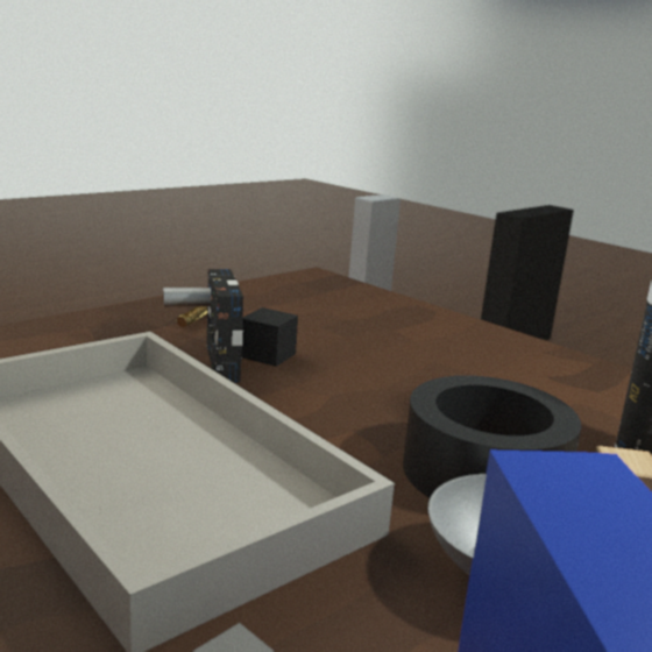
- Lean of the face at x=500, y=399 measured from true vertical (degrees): 0
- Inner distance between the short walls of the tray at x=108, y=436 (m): 0.269
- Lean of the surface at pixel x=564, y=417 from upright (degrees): 90
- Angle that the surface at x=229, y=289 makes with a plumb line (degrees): 90
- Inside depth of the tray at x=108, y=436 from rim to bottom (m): 0.026
